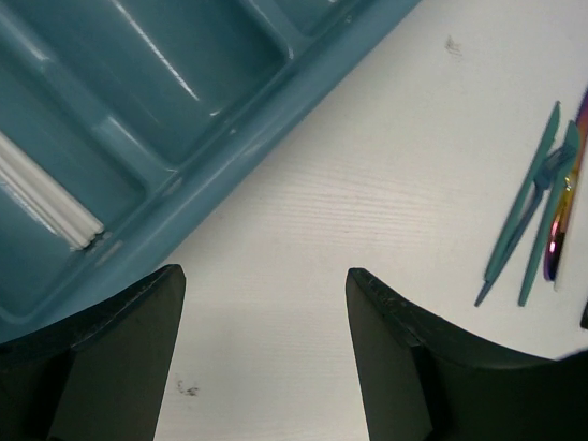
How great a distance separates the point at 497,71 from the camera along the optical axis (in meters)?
0.39

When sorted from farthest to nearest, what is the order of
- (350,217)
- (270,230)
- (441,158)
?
(441,158), (350,217), (270,230)

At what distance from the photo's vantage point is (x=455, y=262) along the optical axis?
376 millimetres

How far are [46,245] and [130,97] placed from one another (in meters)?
0.11

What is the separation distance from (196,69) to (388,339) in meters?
0.24

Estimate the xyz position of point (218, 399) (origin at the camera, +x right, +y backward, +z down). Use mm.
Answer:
(-57, -309, 134)

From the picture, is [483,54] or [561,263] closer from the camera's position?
[483,54]

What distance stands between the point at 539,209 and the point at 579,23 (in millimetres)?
187

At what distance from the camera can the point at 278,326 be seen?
32.3cm

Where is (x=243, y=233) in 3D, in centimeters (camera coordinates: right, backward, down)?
(-3.8, -31.2, 1.0)

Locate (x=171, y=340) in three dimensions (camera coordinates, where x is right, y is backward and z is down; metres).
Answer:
(-0.040, -0.134, 0.039)

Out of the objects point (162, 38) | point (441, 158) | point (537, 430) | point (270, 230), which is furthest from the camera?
point (441, 158)

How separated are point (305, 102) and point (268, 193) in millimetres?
103

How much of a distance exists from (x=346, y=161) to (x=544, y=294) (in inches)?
9.76

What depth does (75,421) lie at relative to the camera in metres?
0.07

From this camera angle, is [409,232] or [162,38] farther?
[409,232]

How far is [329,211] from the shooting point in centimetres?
33.5

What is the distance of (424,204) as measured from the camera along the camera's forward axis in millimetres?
364

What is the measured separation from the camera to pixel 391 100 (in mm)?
350

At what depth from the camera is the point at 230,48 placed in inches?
11.07

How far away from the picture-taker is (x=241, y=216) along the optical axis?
12.25 inches

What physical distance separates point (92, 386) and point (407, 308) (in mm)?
72

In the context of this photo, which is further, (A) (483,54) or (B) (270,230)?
(A) (483,54)
